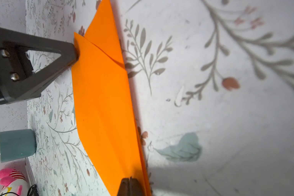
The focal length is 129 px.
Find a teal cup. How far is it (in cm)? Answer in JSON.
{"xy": [16, 144], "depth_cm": 34.1}
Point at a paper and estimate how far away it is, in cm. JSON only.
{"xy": [103, 100], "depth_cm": 11.9}
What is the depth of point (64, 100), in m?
0.195
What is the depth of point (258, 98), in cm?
4.9
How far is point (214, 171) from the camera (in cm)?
6.1
